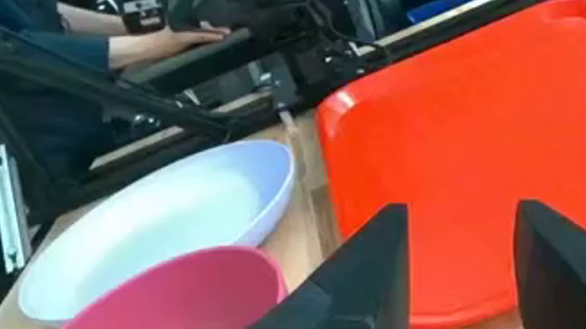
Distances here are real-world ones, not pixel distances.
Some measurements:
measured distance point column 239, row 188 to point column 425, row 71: 25.4 centimeters
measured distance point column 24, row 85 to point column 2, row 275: 23.3 centimeters
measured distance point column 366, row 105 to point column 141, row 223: 26.9 centimeters
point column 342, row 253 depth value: 8.4 centimeters
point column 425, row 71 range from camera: 67.7 centimeters
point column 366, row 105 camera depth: 67.3 centimeters
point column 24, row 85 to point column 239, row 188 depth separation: 18.7 centimeters
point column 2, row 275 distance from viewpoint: 73.7 centimeters
